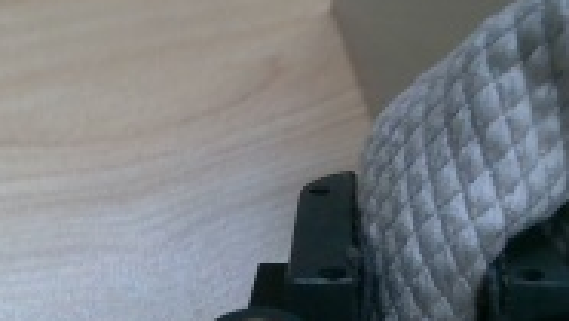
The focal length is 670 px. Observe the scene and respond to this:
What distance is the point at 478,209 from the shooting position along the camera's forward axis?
3.15 inches

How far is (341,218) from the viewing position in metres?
0.09

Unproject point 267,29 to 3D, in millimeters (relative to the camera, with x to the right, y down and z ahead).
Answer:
(-5, -40, 204)

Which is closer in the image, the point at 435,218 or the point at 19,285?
the point at 435,218

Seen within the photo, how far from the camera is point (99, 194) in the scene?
17.1 centimetres

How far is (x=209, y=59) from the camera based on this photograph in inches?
7.74

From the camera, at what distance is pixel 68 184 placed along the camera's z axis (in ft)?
0.56

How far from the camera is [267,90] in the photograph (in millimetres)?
193

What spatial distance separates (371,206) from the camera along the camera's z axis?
89mm

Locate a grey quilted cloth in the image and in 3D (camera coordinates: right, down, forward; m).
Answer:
[542,132], at (0.032, -0.003, 0.079)

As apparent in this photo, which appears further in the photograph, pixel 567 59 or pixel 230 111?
pixel 230 111

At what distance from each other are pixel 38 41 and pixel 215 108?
0.177 ft

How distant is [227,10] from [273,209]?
0.07m

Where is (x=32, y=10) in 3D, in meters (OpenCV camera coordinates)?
(-0.072, -0.043, 0.200)

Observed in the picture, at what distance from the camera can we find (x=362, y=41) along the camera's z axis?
0.19 metres

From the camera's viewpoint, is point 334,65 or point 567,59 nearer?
point 567,59

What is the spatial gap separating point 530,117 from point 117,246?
113 mm
